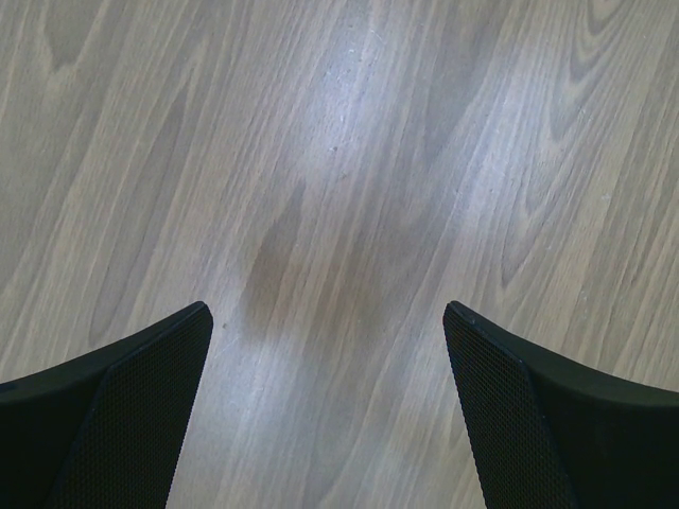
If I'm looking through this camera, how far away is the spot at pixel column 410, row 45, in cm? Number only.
23.6
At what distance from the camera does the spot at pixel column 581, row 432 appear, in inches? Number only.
2.5
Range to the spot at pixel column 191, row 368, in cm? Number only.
13.1
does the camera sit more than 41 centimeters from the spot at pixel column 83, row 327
no
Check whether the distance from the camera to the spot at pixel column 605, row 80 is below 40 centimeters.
yes
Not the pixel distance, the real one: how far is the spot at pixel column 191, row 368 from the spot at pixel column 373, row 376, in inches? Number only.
5.2
